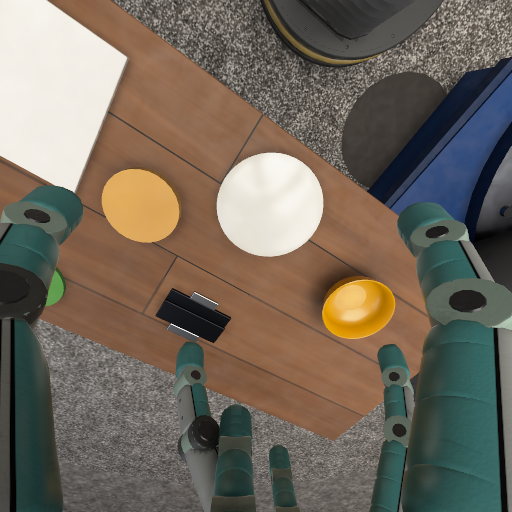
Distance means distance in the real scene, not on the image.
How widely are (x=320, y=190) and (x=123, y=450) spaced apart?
2397mm

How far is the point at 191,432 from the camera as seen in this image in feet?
0.492

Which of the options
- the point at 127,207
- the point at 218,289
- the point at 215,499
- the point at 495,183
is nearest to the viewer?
the point at 215,499

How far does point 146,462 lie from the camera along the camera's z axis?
6.845 feet

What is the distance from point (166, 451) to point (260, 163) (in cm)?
232.2

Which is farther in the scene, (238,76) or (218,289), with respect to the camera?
(238,76)

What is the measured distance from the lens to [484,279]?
2.78 inches

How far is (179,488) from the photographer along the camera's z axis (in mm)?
2252

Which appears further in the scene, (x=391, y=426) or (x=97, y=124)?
(x=97, y=124)

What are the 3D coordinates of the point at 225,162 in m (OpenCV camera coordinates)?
(-0.043, -0.133, 0.406)

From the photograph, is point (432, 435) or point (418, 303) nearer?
point (432, 435)

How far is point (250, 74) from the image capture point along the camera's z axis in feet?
3.412

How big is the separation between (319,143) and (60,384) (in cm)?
195.6

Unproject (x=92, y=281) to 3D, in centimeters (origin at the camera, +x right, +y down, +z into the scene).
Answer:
(-27.8, 4.3, 48.7)

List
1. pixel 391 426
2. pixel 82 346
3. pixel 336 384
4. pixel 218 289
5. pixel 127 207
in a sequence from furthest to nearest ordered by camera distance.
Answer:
pixel 82 346 > pixel 336 384 > pixel 218 289 > pixel 127 207 > pixel 391 426

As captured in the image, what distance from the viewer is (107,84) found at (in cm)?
35.4

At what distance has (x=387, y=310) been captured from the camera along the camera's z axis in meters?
0.486

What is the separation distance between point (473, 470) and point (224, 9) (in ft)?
4.129

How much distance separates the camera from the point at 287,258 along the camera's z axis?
1.565 feet

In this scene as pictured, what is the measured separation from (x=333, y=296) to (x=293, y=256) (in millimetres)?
105

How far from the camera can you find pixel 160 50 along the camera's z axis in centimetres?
34.7

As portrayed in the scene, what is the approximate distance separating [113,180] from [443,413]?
438mm

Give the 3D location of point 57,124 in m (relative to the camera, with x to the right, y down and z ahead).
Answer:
(-0.258, -0.171, 0.372)
